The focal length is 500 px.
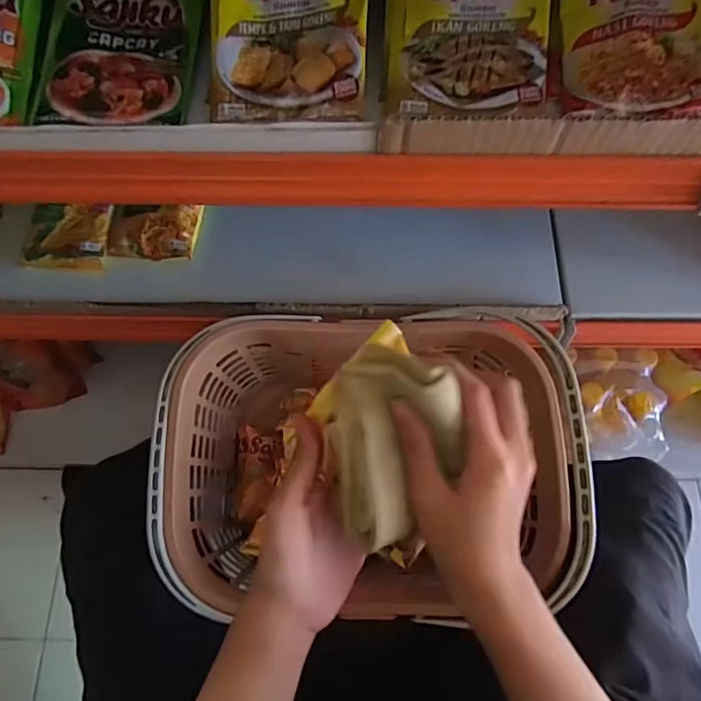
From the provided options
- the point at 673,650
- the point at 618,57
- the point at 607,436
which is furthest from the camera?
the point at 607,436

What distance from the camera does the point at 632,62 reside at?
31.8 centimetres

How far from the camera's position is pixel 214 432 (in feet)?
2.004

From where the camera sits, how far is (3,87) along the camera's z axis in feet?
1.072

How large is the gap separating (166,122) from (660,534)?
0.539 meters

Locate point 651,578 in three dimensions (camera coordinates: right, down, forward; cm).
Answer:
(26.2, 20.0, 44.0)

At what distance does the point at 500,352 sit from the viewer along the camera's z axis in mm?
565

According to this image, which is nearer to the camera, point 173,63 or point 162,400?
point 173,63

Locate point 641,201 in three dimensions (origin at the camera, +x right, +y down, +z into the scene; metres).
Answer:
(0.193, -0.099, 0.345)

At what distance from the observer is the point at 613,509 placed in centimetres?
46.9

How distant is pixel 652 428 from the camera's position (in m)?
0.712

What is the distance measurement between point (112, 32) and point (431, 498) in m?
0.367

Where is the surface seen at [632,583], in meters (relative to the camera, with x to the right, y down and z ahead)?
(0.238, 0.198, 0.425)

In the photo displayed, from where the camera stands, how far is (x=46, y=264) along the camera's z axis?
1.852ft

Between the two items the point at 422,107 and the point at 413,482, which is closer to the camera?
the point at 413,482

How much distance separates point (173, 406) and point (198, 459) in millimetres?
92

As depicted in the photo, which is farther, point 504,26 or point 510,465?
point 504,26

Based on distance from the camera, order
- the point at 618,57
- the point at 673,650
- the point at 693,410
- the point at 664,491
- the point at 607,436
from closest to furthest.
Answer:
the point at 618,57
the point at 673,650
the point at 664,491
the point at 607,436
the point at 693,410

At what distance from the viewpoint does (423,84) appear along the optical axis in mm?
325

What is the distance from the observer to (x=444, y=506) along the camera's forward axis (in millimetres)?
273

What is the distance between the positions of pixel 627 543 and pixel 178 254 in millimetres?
542

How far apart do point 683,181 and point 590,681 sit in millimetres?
310

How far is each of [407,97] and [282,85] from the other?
80 mm
